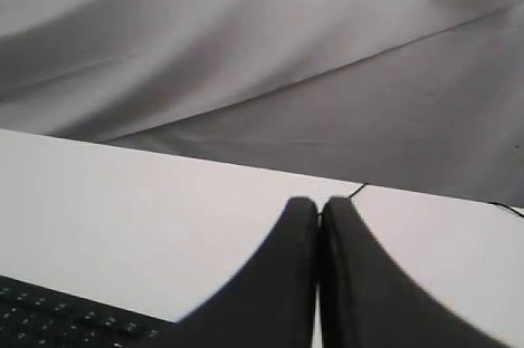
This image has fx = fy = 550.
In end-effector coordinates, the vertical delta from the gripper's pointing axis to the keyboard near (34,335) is 0.221 meters down.
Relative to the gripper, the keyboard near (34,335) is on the left.
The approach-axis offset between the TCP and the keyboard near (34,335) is 0.224 meters.
